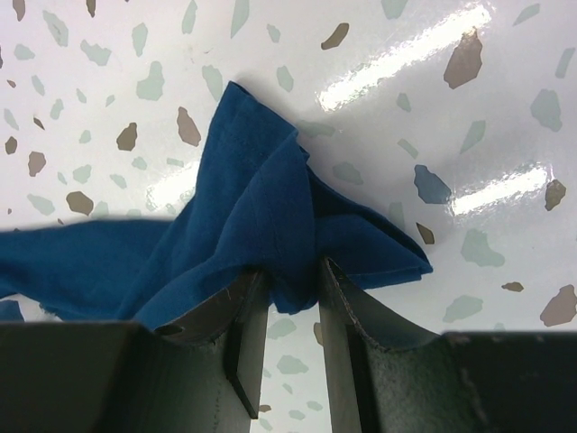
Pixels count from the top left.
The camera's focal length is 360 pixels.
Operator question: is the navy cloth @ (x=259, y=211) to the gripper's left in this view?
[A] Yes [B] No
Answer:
[A]
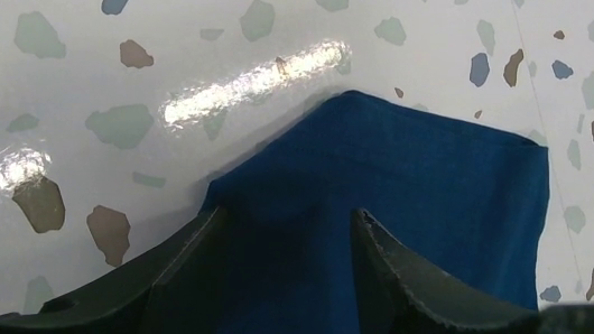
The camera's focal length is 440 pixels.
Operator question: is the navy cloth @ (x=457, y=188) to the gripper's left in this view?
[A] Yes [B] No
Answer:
[B]
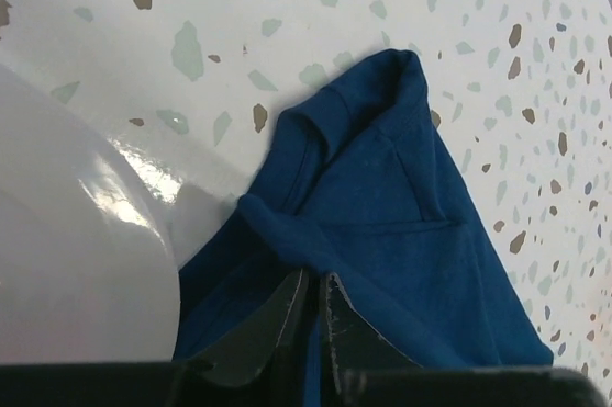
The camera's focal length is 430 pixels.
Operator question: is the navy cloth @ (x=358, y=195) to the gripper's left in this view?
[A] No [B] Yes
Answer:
[A]
